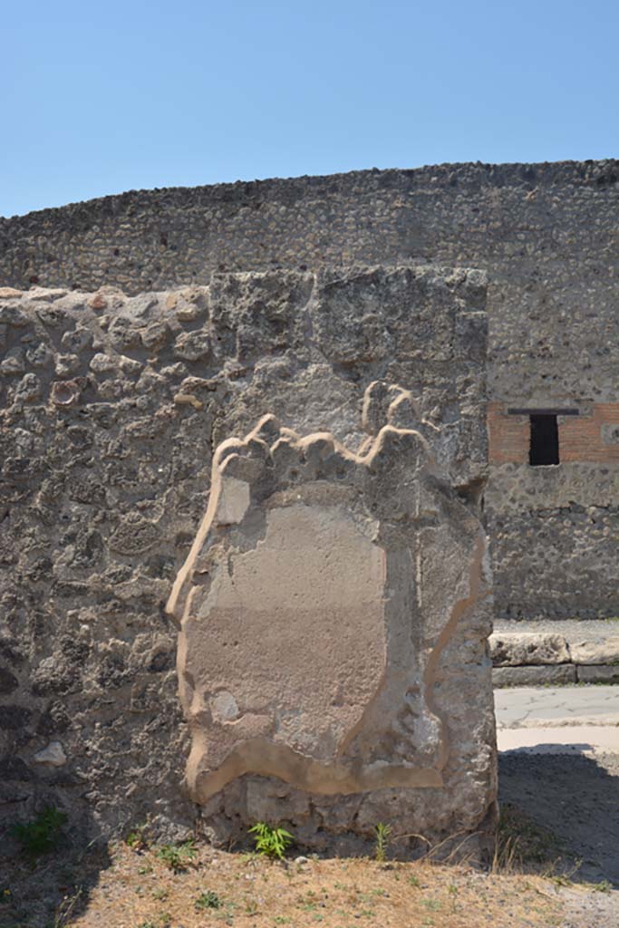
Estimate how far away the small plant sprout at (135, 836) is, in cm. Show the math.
Edge pixels: (136, 824), (136, 852)
Physical size: about 9.8 cm
Size in the image = 852 - 824 = 28 px
Focal length: about 950 px
Depth = focal length * physical size / size in the image = 950 * 9.8 / 28 = 332.5 cm
